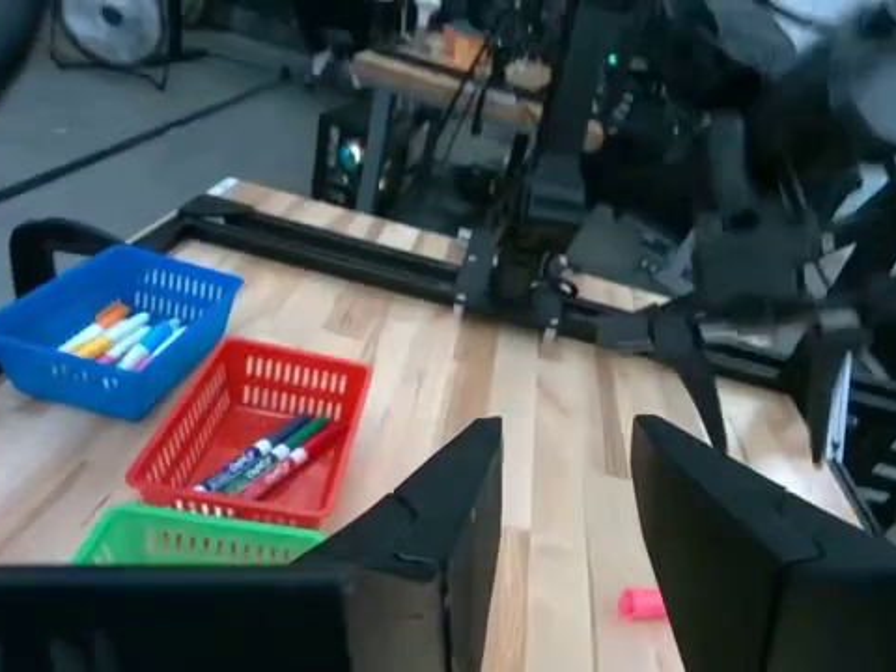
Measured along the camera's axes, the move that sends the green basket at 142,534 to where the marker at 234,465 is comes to 0.007 metres right, 0.019 metres up and 0.089 metres forward.
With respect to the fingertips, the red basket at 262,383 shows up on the left side of the frame.
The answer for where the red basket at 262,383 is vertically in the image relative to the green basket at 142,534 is up.
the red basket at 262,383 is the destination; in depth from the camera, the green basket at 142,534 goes farther
